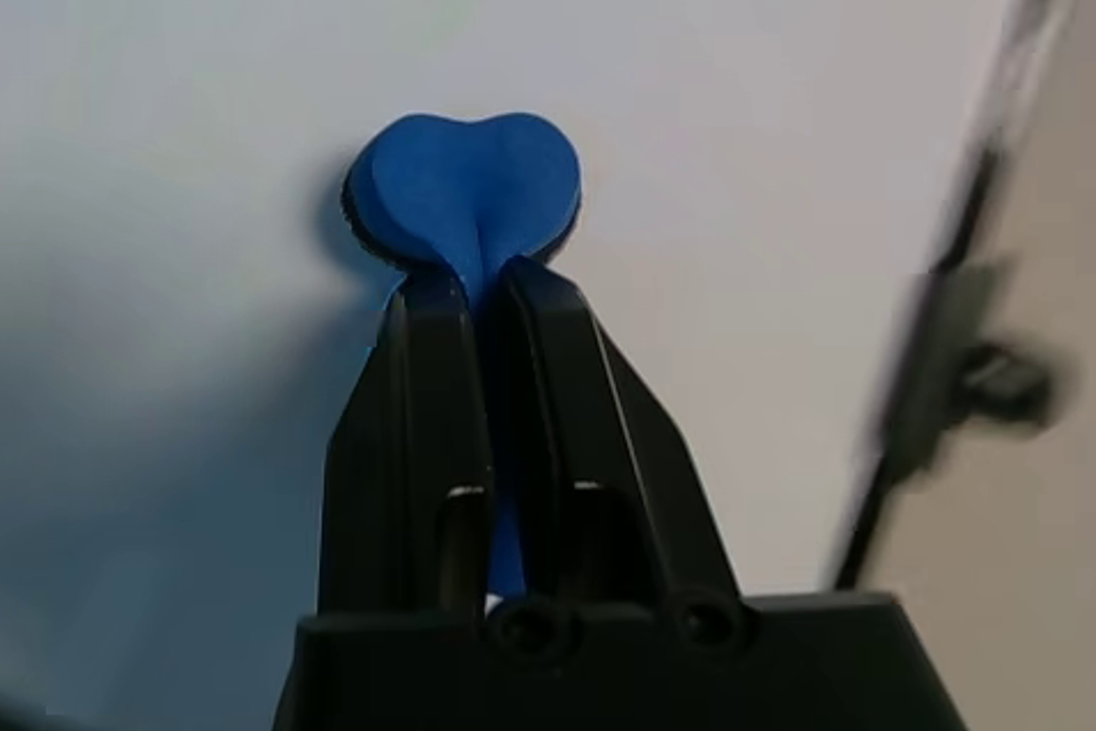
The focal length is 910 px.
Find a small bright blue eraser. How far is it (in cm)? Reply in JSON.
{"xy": [460, 191], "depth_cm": 13.6}
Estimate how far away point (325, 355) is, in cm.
17.6
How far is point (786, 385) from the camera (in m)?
0.17
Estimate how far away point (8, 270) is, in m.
0.18
